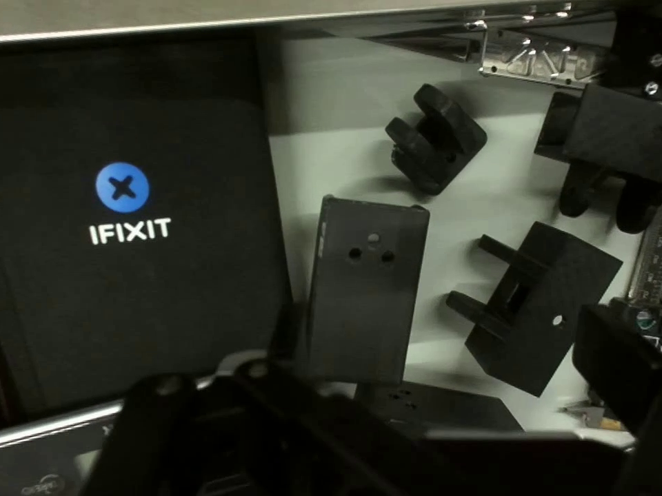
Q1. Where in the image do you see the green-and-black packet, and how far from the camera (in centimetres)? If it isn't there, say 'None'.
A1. None

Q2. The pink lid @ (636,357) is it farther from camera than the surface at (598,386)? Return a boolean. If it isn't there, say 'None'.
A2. None

Q3. At which pixel can you see a larger block, and how far away, in centimetres? If it isn't there, say 'None'.
A3. (654,141), 21.7 cm

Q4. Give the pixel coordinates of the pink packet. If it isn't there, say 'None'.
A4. None

Q5. Would the black IFIXIT case @ (118,296) be more than 30 cm from the camera in this shot? Return a boolean. If it isn't there, say 'None'.
A5. false

